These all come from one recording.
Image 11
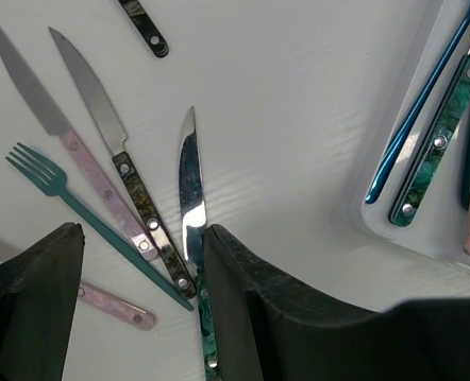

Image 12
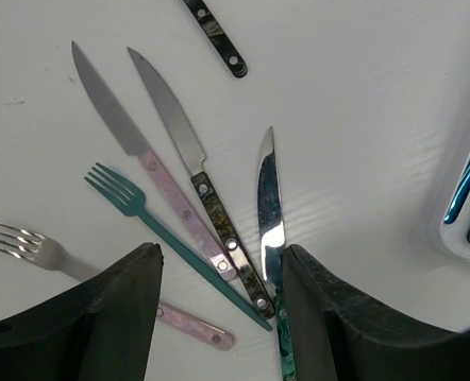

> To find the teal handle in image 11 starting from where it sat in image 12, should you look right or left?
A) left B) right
A
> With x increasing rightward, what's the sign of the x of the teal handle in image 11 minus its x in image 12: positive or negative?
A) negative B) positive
A
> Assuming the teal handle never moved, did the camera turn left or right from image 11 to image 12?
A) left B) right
A
